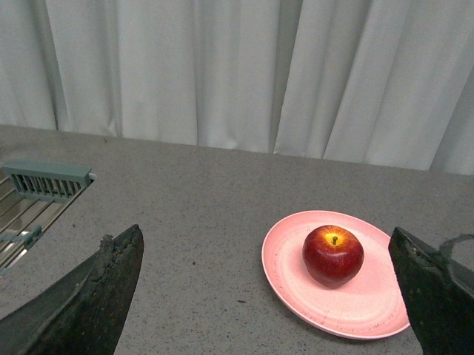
The gripper's remaining advance to be level with the apple at pixel (332, 255) is 20.6 centimetres.
Measured against the claw, the apple at pixel (332, 255) lies right.
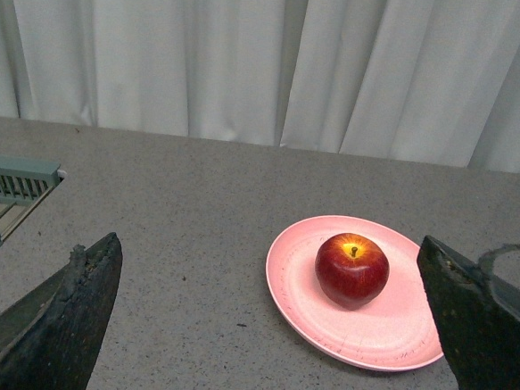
The gripper's remaining advance to be level with the plate at pixel (297, 286) is 23.8 centimetres.
Measured against the claw, the plate at pixel (297, 286) lies right.
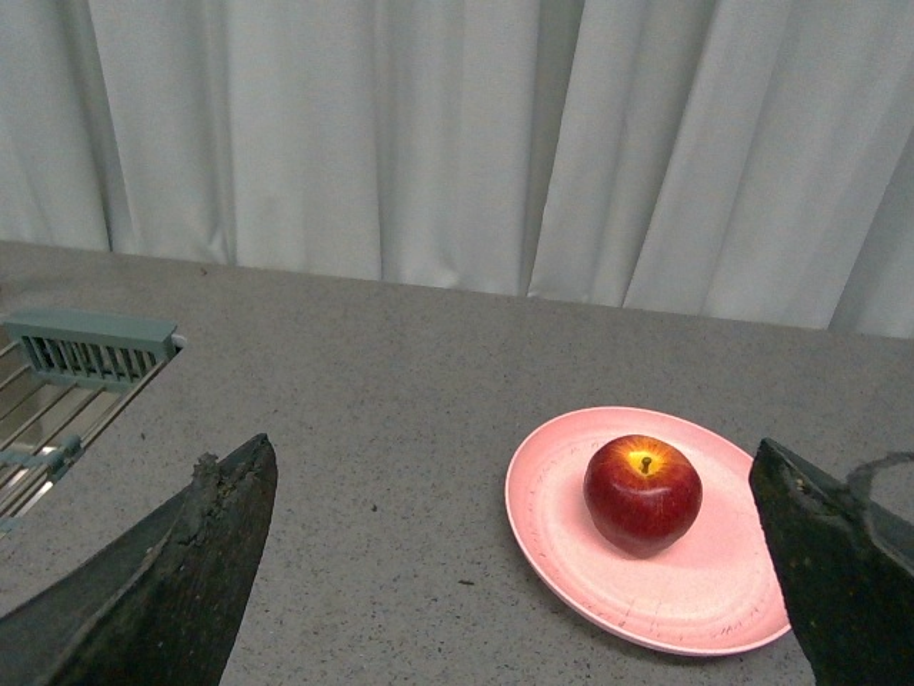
The gripper's remaining advance to be level with the apple at pixel (643, 493) is 20.6 centimetres.
Measured against the claw, the apple at pixel (643, 493) lies right.
